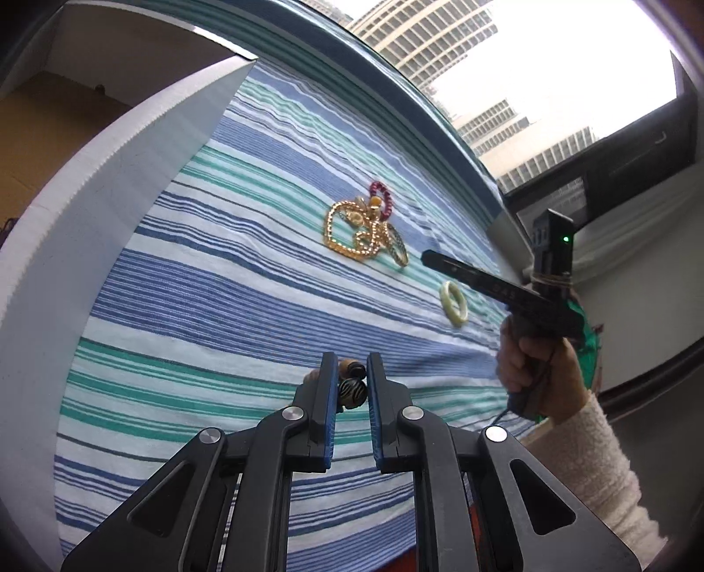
Relative to the camera, the surface at x=457, y=293 sits at a depth of 45 centimetres.
From where the picture was taken, the surface at x=124, y=317 is about 12 centimetres away.
From the look of it, the surface at x=154, y=337 is 13 centimetres from the camera.
